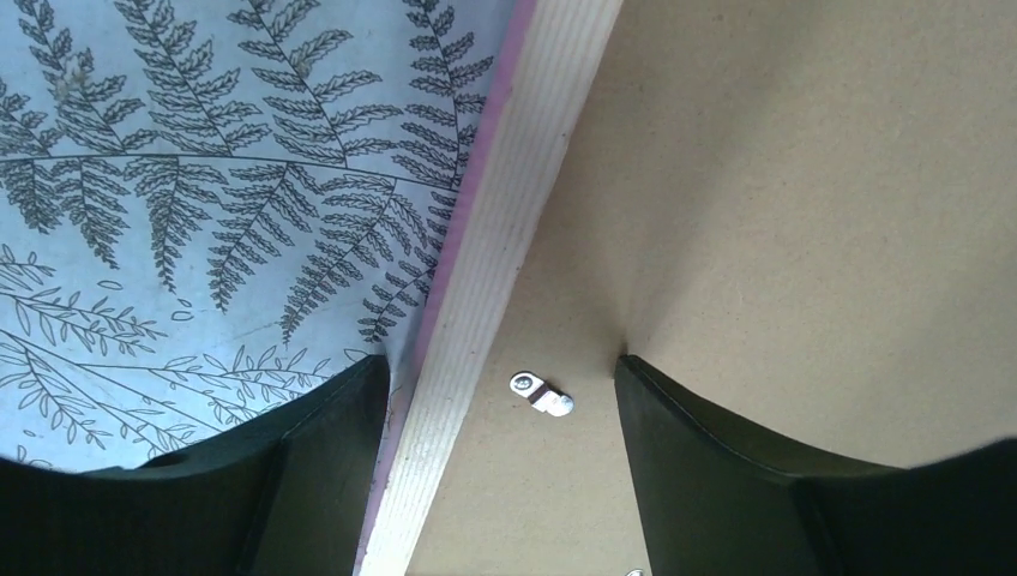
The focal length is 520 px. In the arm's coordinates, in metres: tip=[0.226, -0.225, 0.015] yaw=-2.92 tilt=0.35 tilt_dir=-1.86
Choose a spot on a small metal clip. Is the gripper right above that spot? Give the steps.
Small metal clip: pixel (541, 396)
Spot straight below the gripper: (503, 358)
Error right in the picture ≈ 0.010 m
Error up in the picture ≈ -0.013 m
Picture right, in the arm's axes = (cos(yaw), sin(yaw)) = (cos(-2.92), sin(-2.92)) = (-0.976, -0.220)
Picture up, in the arm's axes = (-sin(yaw), cos(yaw)) = (0.220, -0.976)
Move = error right · picture right + error up · picture up = 0.010 · (-0.976, -0.220) + (-0.013) · (0.220, -0.976) = (-0.013, 0.010) m
Target = tip + move = (0.226, -0.225) + (-0.013, 0.010) = (0.213, -0.215) m
Distance to move = √((-0.013)² + 0.010²) = 0.016 m
Lined up (within 0.02 m)? 0.016 < 0.02, so yes
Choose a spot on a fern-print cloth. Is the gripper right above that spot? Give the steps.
Fern-print cloth: pixel (181, 181)
Spot straight below the gripper: (503, 358)
Error right in the picture ≈ -0.072 m
Error up in the picture ≈ 0.055 m
Picture right, in the arm's axes = (cos(yaw), sin(yaw)) = (cos(-2.92), sin(-2.92)) = (-0.976, -0.220)
Picture up, in the arm's axes = (-sin(yaw), cos(yaw)) = (0.220, -0.976)
Move = error right · picture right + error up · picture up = -0.072 · (-0.976, -0.220) + 0.055 · (0.220, -0.976) = (0.082, -0.038) m
Target = tip + move = (0.226, -0.225) + (0.082, -0.038) = (0.308, -0.263) m
Distance to move = √(0.082² + (-0.038)²) = 0.090 m
Lined up (within 0.02 m)? 0.090 ≥ 0.02, so no
